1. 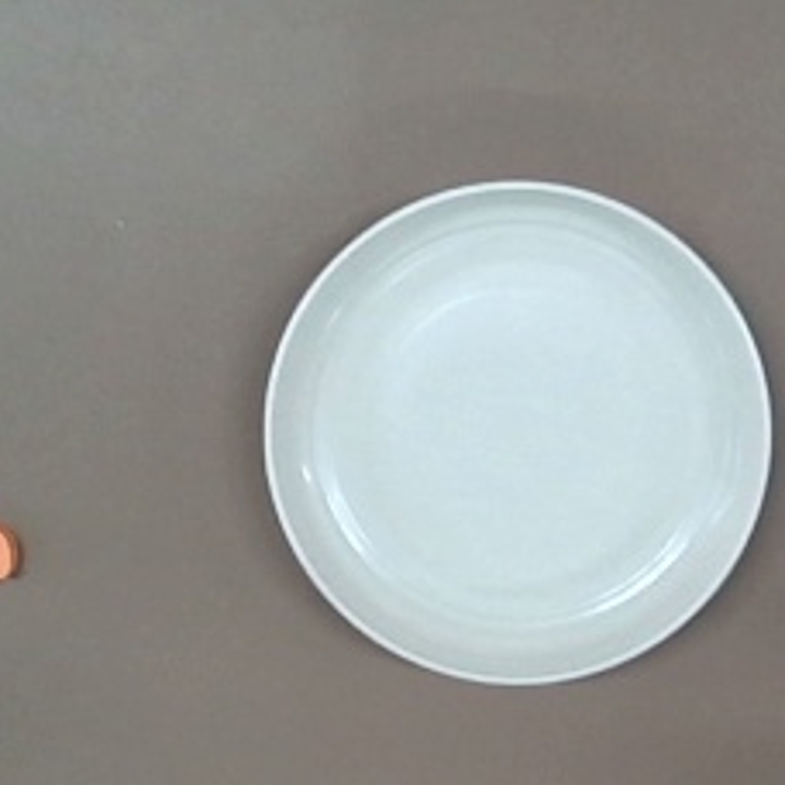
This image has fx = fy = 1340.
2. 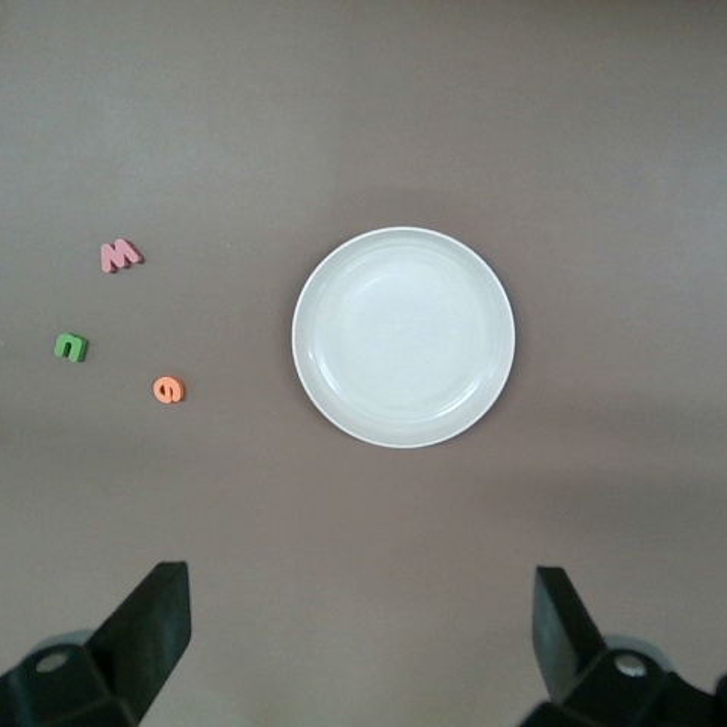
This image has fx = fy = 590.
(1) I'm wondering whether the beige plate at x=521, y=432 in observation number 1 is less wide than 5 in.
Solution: No
